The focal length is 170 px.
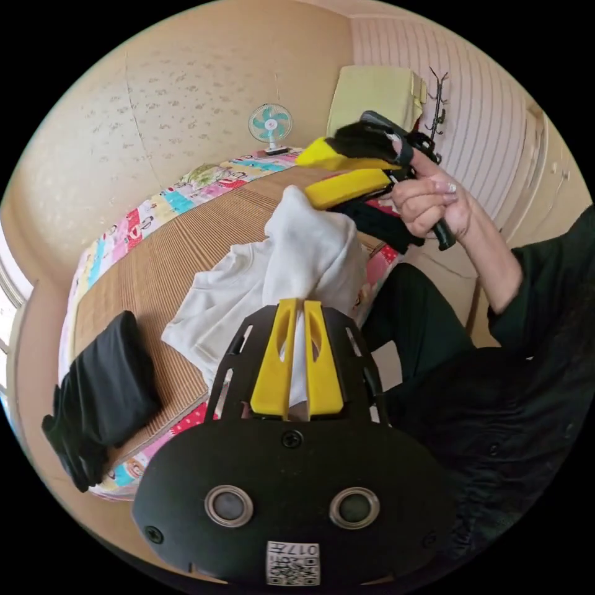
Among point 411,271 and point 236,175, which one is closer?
point 411,271

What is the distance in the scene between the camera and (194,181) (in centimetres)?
94.9

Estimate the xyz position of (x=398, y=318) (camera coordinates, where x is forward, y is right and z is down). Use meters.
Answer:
(0.443, 0.274, 0.039)

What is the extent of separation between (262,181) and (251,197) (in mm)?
217

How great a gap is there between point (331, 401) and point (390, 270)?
51.3cm

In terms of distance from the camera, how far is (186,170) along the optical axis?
3.393 ft

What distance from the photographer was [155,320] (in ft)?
1.265

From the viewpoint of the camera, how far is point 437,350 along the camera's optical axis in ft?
1.108

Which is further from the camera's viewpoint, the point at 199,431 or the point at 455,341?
the point at 455,341

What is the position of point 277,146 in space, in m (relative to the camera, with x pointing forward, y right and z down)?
(1.233, -0.205, -1.460)

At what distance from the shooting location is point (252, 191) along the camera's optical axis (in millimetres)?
763

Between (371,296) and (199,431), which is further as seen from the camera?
(371,296)

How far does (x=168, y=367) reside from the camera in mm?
316

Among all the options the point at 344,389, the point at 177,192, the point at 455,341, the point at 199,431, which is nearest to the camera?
the point at 199,431

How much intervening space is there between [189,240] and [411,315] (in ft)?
2.565

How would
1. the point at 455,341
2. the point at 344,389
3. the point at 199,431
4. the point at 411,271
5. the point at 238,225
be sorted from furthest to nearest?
1. the point at 238,225
2. the point at 411,271
3. the point at 455,341
4. the point at 344,389
5. the point at 199,431

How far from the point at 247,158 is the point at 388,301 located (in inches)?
64.12

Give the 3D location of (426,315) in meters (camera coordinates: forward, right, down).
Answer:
(0.381, 0.326, 0.030)

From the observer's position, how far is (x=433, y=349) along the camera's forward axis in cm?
34.5

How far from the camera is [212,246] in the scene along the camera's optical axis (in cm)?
53.4

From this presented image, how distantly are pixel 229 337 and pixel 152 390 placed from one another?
214 mm

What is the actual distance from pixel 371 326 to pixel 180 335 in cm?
55.4

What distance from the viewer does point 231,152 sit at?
46.01 inches
